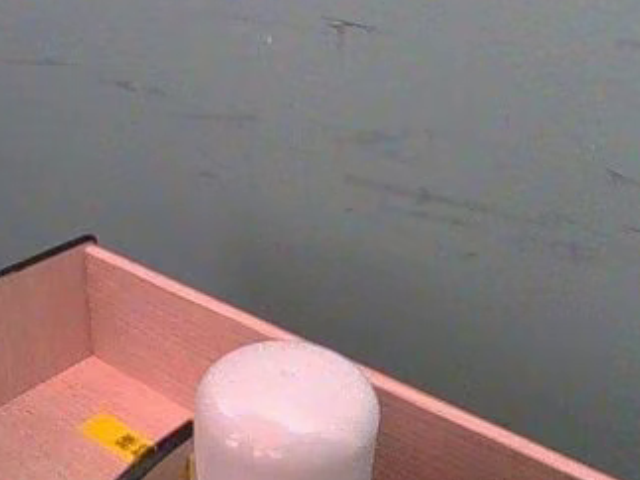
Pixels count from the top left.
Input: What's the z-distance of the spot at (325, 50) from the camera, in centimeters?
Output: 31.1 centimeters
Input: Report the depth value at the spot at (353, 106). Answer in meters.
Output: 0.314 meters
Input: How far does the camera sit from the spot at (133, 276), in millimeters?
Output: 297 millimeters
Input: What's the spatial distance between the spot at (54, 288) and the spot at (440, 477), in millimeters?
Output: 165 millimeters
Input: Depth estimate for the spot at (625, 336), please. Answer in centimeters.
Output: 29.0 centimeters
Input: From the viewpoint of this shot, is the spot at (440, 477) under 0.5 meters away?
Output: yes
